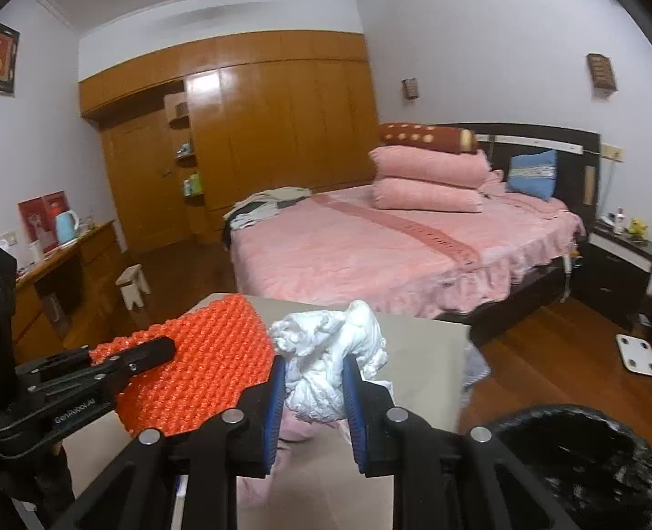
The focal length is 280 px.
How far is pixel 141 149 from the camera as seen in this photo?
287.0 centimetres

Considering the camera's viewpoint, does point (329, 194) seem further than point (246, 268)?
Yes

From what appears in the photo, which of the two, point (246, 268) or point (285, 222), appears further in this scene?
point (285, 222)

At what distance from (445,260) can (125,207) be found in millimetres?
3865

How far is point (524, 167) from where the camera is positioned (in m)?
1.500

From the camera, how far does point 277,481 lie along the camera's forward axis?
0.233 metres

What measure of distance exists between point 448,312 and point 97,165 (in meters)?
3.999

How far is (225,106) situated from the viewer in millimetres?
2670

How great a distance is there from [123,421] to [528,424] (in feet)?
1.338

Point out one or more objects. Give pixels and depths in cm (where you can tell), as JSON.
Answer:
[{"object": "crumpled white tissue wad", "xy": [330, 354], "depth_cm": 11.7}, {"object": "desk", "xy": [64, 263]}, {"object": "bin", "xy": [586, 463]}]

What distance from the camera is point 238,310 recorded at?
0.712 ft

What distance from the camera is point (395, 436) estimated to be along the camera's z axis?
0.068 metres

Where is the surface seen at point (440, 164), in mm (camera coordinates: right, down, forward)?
(568, -507, 1247)

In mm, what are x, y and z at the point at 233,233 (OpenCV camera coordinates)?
(-542, -191, 1585)

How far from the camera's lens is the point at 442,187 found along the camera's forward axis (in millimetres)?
1308

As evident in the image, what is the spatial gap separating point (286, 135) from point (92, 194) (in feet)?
8.190

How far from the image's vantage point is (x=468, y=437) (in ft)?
0.202
